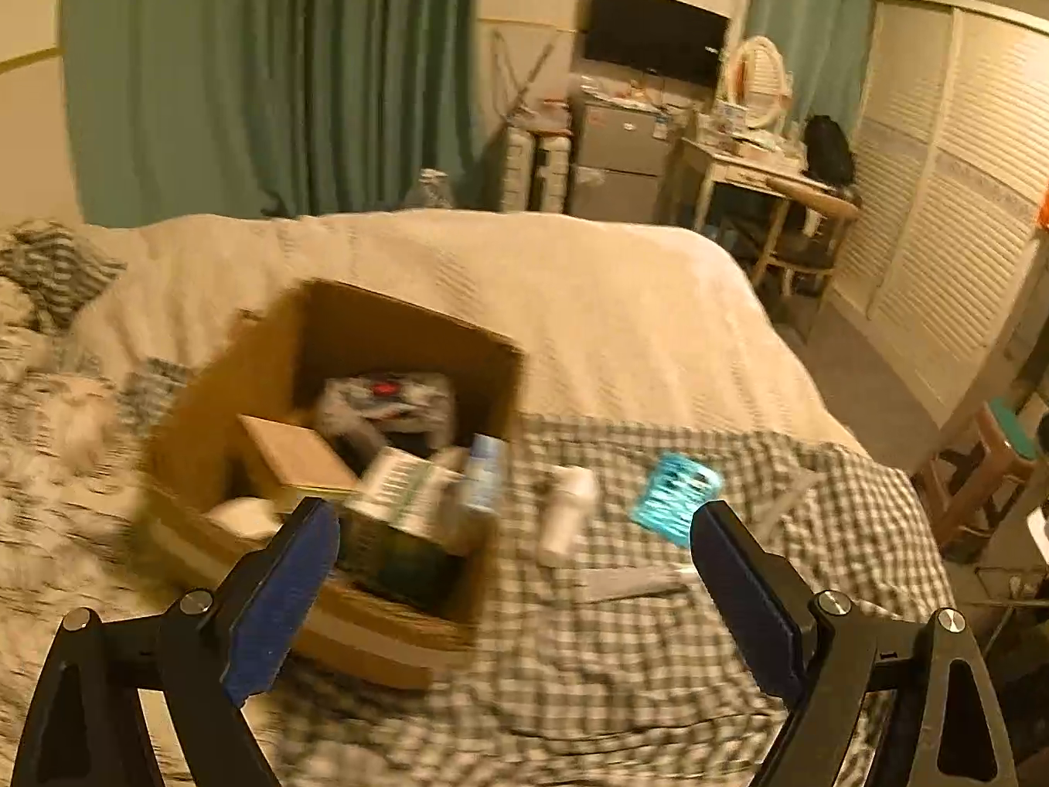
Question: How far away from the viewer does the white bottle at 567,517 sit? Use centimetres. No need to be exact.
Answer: Estimated at 41 centimetres.

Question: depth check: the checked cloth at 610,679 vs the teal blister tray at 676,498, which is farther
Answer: That would be the teal blister tray.

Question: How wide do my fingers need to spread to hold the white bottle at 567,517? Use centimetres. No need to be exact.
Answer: Somewhere near 4 centimetres.

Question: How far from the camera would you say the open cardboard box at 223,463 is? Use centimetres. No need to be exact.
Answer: Somewhere near 34 centimetres.

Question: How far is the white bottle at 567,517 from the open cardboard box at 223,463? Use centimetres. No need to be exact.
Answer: Around 30 centimetres.

